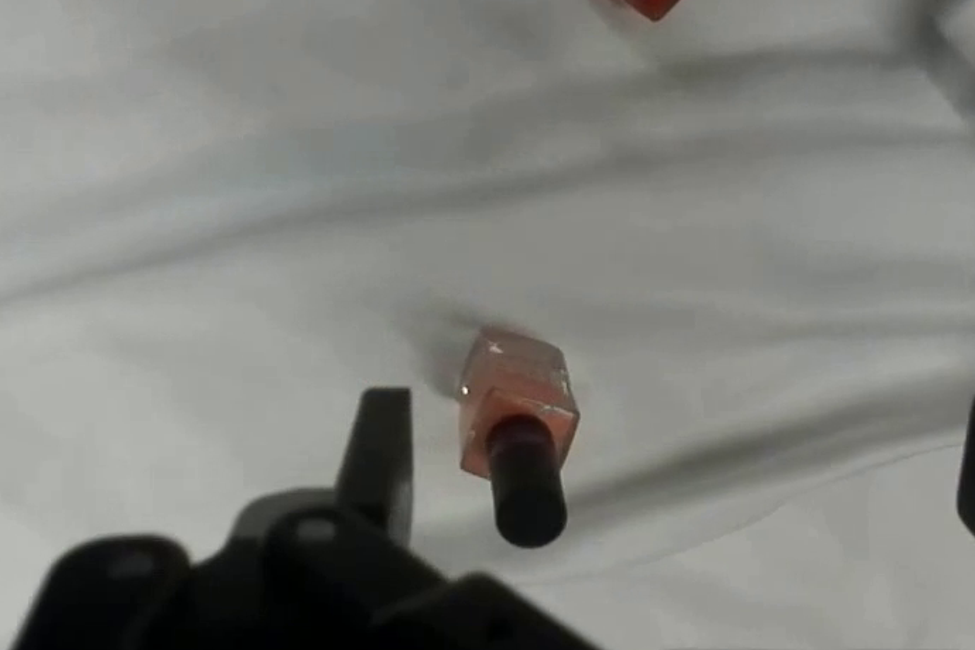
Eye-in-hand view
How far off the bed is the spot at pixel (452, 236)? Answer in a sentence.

Measured up from the bed, the spot at pixel (452, 236) is at 0 mm.

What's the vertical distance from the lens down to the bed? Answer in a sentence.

The lens's height over the bed is 285 mm.

